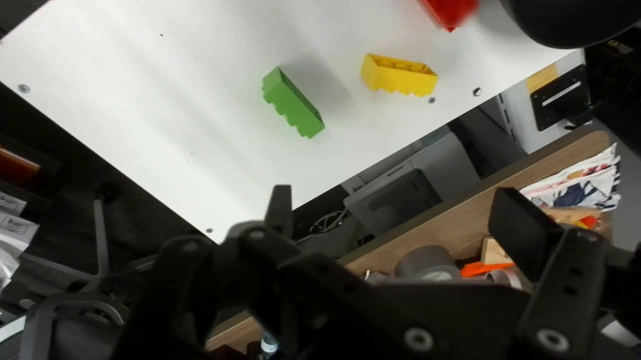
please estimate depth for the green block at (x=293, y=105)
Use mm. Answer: 324 mm.
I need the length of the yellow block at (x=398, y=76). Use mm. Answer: 70 mm.
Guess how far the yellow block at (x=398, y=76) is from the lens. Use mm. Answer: 327 mm.
